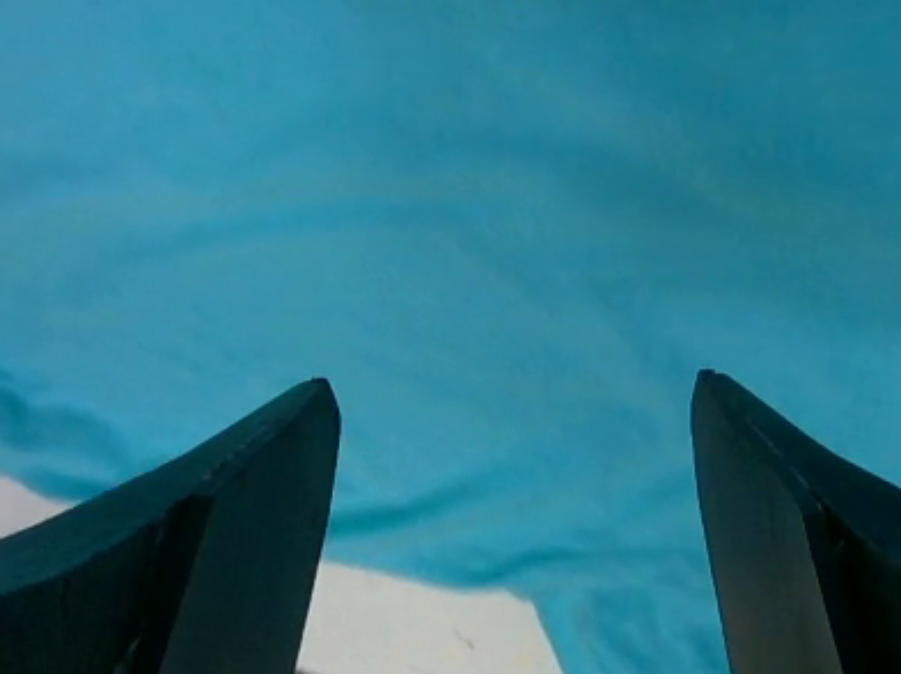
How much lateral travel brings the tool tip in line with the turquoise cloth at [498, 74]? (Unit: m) left: 0.005
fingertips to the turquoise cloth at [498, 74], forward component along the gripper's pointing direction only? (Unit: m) 0.087
